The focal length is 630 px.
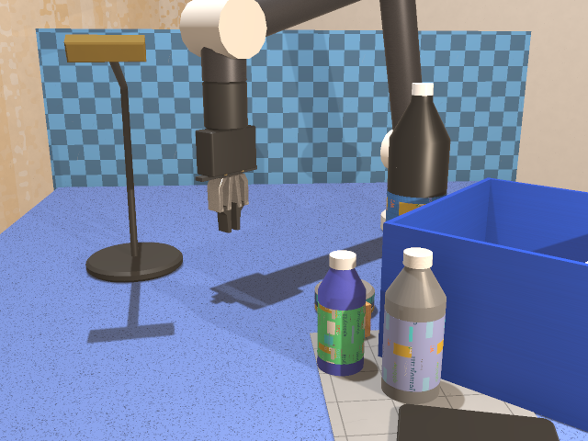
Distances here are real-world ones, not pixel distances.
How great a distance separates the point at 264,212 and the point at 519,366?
0.809 meters

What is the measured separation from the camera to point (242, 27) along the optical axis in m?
0.821

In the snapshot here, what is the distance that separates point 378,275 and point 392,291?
0.373 meters

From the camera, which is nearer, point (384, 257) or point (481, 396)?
point (481, 396)

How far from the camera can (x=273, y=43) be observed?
5.043 ft

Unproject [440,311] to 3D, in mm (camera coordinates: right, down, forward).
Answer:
(151, 94, 642)

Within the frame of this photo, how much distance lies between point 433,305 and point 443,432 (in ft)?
0.401

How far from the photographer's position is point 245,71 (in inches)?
33.96

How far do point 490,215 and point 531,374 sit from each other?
0.347 metres

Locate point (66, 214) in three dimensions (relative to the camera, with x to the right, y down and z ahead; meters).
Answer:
(-0.491, -0.013, 1.365)

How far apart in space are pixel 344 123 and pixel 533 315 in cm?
104.5

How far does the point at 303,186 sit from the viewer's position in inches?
63.68

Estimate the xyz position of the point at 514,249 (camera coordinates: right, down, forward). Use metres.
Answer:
(0.222, 0.029, 0.625)

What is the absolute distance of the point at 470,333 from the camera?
2.211 ft

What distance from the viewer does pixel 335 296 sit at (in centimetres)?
69.3

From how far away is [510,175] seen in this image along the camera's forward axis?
1673mm

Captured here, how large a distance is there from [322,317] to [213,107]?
0.333 metres

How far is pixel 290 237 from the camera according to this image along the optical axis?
1.211 m

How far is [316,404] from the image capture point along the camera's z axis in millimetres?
667
